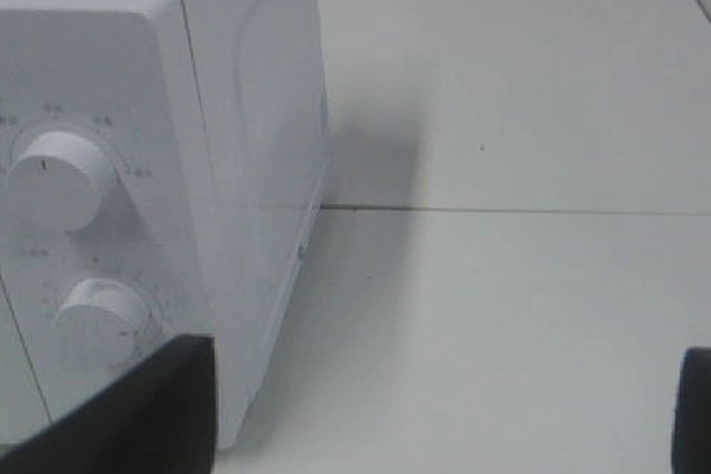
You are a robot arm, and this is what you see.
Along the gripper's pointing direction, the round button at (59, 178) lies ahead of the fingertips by 202 mm.
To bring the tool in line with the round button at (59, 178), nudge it left.
